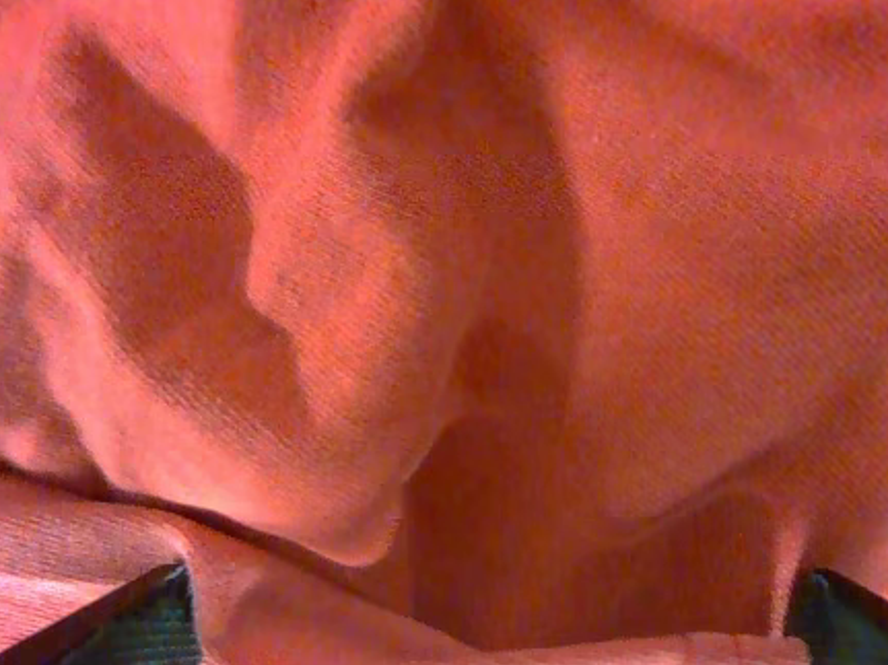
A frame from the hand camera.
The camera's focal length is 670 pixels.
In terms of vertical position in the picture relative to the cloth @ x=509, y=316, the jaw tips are further down.
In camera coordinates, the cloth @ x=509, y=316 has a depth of 9.1 centimetres.
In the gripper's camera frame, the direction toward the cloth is up.
